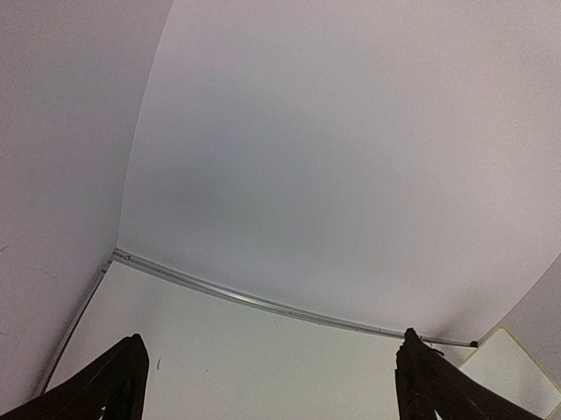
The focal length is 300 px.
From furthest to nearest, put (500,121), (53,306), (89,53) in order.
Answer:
(500,121) → (53,306) → (89,53)

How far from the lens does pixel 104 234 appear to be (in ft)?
1.665

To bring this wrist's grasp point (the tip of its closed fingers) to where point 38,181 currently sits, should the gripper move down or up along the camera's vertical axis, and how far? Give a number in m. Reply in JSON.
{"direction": "up", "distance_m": 0.075}

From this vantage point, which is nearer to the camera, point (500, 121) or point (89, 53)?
point (89, 53)

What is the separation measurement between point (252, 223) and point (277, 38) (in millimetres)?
334

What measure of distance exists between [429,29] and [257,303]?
637mm

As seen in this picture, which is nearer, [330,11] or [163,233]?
[330,11]

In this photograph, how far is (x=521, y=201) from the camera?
53.1 centimetres

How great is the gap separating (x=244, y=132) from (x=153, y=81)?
0.580 feet

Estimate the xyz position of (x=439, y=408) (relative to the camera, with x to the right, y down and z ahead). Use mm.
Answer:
(49, 60, 64)

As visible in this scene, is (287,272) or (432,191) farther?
(287,272)

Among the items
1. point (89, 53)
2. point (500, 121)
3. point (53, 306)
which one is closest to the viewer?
point (89, 53)

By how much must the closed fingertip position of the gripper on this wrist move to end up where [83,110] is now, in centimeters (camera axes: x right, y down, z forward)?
(-22.0, -16.1, 19.3)

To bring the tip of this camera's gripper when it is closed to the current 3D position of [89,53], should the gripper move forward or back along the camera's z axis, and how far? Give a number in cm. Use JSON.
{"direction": "forward", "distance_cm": 15.1}

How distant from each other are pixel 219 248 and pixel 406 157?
0.402 m

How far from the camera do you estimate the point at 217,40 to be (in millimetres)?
407

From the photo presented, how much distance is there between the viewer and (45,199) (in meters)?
0.264

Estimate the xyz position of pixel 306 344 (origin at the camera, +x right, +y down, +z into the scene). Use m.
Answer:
(0.070, 0.294, 0.579)

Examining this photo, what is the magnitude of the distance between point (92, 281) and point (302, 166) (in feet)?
1.483

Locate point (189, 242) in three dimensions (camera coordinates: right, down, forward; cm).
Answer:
(-17.1, 7.9, 59.4)

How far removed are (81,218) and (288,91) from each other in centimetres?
37.4

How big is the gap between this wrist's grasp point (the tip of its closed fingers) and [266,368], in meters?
0.472

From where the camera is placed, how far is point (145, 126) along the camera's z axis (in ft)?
1.564

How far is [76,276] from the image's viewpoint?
41.5 centimetres

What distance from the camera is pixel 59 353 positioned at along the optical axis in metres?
0.347

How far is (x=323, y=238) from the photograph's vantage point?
0.583 meters

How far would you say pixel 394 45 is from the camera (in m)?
0.399
